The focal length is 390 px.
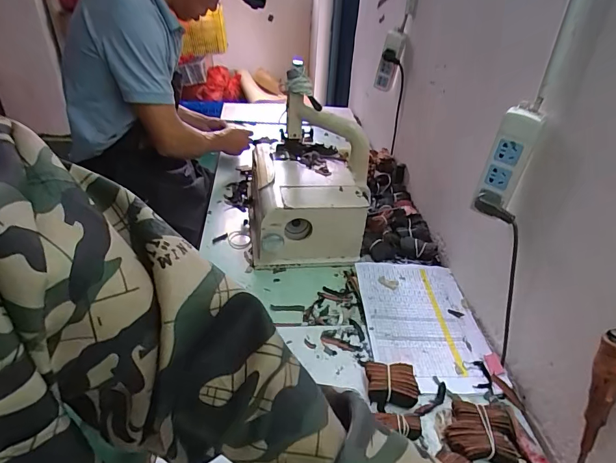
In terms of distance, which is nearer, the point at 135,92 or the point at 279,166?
the point at 135,92

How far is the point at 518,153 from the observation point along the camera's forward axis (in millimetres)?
579

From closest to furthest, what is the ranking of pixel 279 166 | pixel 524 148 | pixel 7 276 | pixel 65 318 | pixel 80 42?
pixel 7 276 < pixel 65 318 < pixel 524 148 < pixel 80 42 < pixel 279 166

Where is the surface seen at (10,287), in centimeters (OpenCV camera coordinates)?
(-15.0, 2.8, 19.9)

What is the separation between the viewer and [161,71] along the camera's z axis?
2.661 feet

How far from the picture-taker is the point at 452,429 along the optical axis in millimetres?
546

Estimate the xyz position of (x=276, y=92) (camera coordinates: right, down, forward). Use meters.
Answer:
(-0.206, -0.906, 2.579)

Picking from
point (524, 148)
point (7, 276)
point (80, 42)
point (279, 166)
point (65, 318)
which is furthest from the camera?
point (279, 166)

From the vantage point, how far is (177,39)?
2.934 ft

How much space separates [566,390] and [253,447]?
48.1 cm

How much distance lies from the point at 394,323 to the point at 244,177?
620 millimetres

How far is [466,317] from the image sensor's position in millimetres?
751

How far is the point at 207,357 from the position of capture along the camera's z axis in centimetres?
26.5

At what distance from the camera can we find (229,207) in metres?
1.021

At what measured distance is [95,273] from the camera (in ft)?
0.738

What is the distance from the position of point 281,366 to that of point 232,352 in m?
0.034

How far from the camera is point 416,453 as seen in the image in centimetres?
28.4

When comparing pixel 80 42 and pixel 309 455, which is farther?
pixel 80 42

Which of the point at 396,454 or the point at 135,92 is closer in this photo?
the point at 396,454

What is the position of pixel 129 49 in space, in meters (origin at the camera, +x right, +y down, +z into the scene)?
(-0.345, -0.353, 0.764)

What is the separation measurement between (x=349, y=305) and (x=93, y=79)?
70.0cm

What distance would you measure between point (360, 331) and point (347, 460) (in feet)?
1.495

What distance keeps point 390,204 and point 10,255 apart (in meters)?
0.942
